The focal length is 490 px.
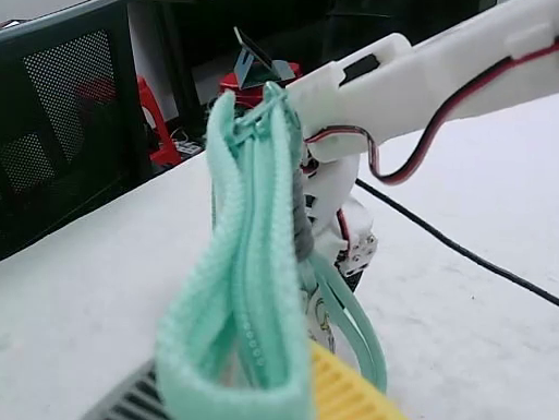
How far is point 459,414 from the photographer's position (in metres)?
0.303

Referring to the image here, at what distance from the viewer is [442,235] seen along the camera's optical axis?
44.7cm

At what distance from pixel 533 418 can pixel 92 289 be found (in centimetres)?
33.6

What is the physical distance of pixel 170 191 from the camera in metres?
0.520

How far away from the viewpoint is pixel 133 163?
0.778 meters

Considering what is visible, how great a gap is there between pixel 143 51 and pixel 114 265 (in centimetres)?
189.6

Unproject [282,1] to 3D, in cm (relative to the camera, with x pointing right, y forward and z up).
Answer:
(1.3, 211.0, 87.0)

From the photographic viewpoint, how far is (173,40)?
6.951 feet

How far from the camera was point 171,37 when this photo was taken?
6.930ft

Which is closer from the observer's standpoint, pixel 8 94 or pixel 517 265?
pixel 517 265

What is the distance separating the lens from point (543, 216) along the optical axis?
447 mm

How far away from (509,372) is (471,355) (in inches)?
0.99

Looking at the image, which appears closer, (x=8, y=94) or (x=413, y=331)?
(x=413, y=331)

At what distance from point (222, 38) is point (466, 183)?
1860mm

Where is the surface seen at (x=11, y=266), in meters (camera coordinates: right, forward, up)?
(-0.255, 0.464, -0.054)

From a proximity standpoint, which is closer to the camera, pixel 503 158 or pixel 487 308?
pixel 487 308

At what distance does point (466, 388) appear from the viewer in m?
0.314
